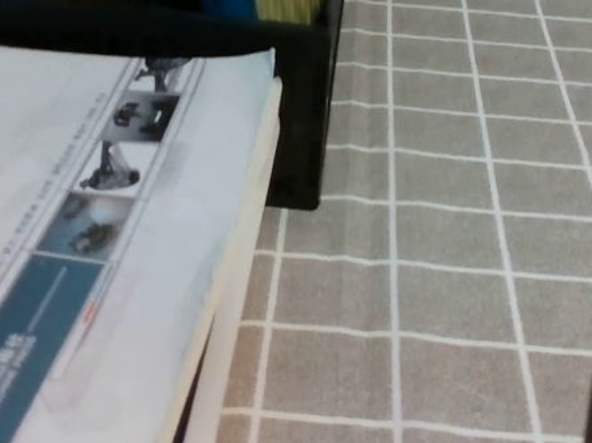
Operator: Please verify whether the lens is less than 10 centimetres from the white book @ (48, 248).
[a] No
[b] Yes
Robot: [a]
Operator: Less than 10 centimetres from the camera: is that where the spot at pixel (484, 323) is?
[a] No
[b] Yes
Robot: [a]
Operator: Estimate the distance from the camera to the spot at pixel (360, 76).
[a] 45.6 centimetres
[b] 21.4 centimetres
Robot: [a]
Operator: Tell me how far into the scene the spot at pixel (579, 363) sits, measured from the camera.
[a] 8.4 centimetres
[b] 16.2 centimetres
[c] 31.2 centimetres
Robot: [c]
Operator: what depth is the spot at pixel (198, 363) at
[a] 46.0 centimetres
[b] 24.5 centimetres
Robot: [b]
